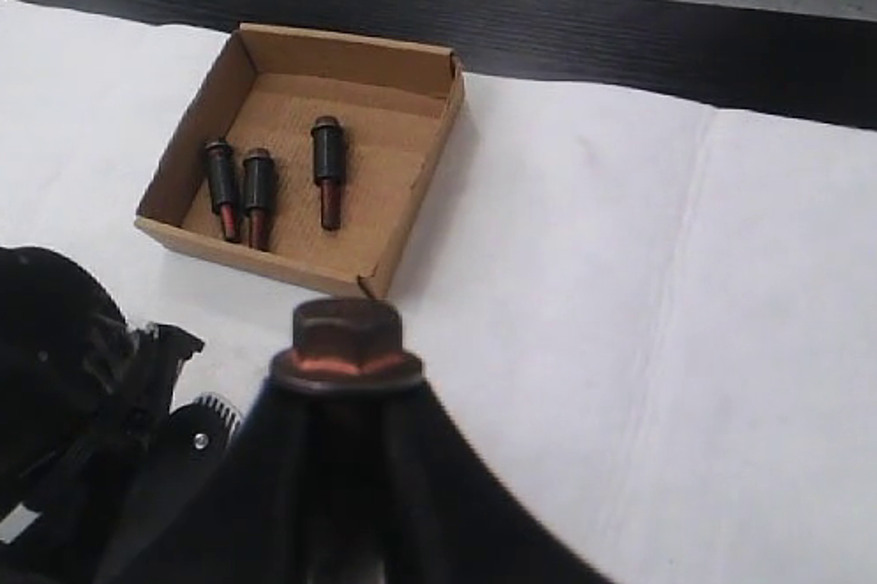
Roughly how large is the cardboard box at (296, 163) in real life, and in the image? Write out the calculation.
True size ≈ 15.9 cm
Edge pixels: (253, 273), (348, 35)
Size in pixels = √((348 − 253)² + (273 − 35)²) = 256 px
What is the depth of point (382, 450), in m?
0.106
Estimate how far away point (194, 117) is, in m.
0.553
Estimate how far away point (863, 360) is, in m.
0.401
